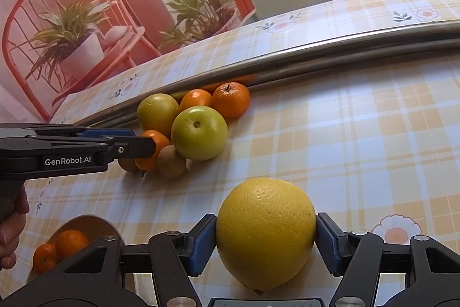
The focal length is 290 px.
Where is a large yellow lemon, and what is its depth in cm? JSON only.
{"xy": [266, 230], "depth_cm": 11.4}
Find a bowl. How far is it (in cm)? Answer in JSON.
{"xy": [92, 225], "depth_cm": 22.6}
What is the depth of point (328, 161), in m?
0.20
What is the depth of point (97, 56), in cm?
71.5
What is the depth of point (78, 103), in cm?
51.7
